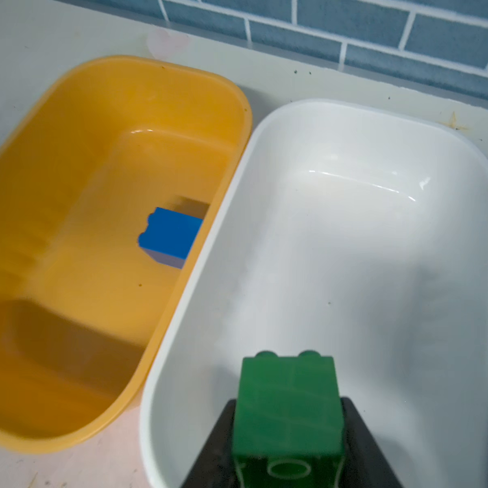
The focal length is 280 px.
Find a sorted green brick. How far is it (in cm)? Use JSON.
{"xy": [288, 421], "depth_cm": 6.8}
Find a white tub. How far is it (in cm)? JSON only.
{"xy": [348, 261], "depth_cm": 22.2}
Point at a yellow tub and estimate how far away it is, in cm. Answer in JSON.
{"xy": [33, 302], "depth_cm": 21.4}
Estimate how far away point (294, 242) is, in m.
0.229
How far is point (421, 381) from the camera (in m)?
0.190
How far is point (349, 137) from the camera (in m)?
0.215
